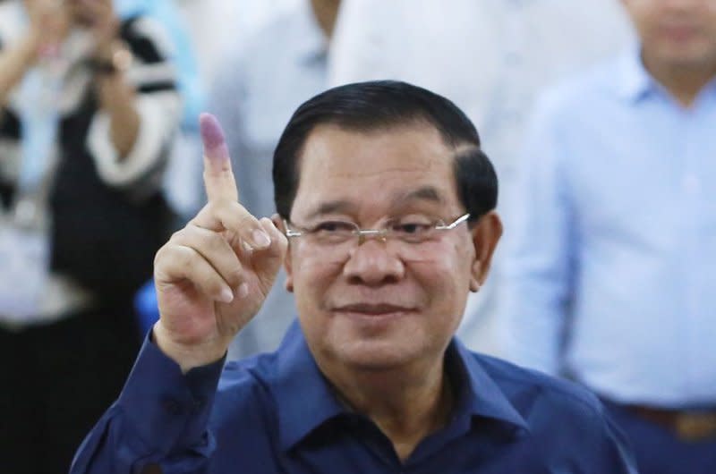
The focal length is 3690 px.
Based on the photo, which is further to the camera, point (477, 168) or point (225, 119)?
point (225, 119)

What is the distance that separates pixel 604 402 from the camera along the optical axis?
827 centimetres

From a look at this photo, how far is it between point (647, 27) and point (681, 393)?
830 millimetres

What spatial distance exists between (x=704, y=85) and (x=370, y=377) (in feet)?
9.70

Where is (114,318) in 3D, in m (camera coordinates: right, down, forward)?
(-0.62, 0.21, 9.32)

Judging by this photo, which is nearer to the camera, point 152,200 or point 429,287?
point 429,287

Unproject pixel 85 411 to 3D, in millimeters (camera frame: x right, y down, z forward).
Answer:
(-687, 441, 9297)

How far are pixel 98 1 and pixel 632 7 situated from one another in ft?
4.30

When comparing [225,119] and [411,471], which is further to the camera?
[225,119]

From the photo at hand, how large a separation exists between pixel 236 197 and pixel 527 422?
97cm

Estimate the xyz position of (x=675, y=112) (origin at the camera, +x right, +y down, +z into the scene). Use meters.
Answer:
(0.72, -0.28, 8.31)

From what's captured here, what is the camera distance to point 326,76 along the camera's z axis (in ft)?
28.9

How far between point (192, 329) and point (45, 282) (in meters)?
4.16

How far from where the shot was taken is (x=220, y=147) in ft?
16.3

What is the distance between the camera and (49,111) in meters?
8.99

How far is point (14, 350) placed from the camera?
9.14 meters

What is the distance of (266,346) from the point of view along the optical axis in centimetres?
877

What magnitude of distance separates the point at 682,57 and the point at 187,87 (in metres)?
1.97

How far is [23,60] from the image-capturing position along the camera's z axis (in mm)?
8734

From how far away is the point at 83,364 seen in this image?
9.29 metres

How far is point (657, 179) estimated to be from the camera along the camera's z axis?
8219mm
